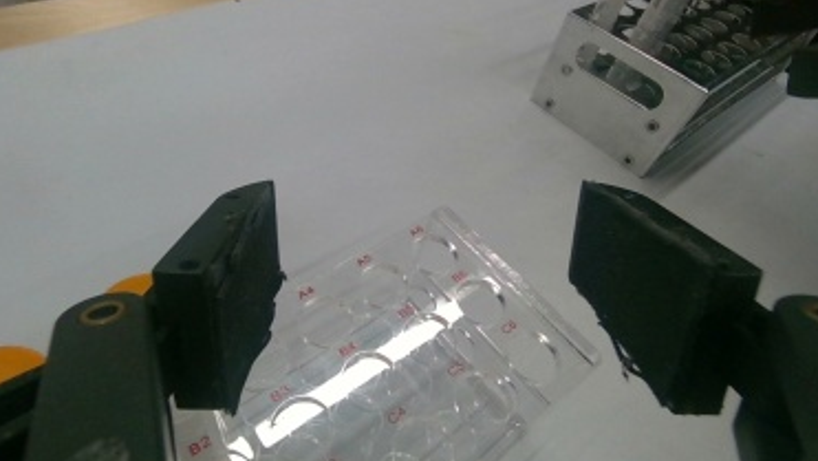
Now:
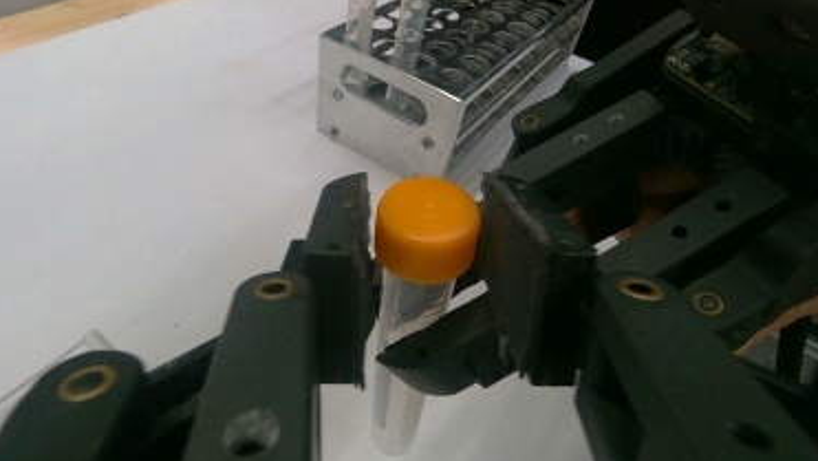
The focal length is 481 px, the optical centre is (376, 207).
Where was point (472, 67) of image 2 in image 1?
[715, 62]
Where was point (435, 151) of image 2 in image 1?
[658, 134]
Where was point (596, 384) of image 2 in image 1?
on the gripper
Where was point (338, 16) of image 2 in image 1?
[544, 0]
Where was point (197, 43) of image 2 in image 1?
[420, 6]
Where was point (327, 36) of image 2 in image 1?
[575, 14]
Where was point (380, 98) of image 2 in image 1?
[606, 78]
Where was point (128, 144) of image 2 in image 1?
[372, 83]
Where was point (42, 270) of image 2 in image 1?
[317, 170]
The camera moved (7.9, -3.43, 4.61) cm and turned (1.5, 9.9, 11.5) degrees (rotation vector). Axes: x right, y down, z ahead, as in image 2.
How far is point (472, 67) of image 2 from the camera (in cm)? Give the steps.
Match in image 1: (715, 62)
Lens distortion: small
Corrected for the turn = (715, 62) rotated by (-1.5, -9.9, -11.5) degrees = (572, 38)
Parallax in x = 572 - 472 = 100 px
Pixels from centre = 572 - 376 = 196 px
Depth = (focal length * move right - pixels from centre * move ahead) / parallax = (481 * 7.9 - 196 * 4.61) / 100 = (3799.9 - 903.56) / 100 = 2896.34 / 100 = 29.0 cm
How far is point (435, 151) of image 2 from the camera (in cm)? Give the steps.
Match in image 1: (658, 134)
Lens distortion: small
Corrected for the turn = (658, 134) rotated by (-1.5, -9.9, -11.5) degrees = (538, 109)
Parallax in x = 538 - 435 = 103 px
Pixels from centre = 538 - 376 = 162 px
Depth = (focal length * move right - pixels from centre * move ahead) / parallax = (481 * 7.9 - 162 * 4.61) / 103 = (3799.9 - 746.82) / 103 = 3053.08 / 103 = 29.6 cm
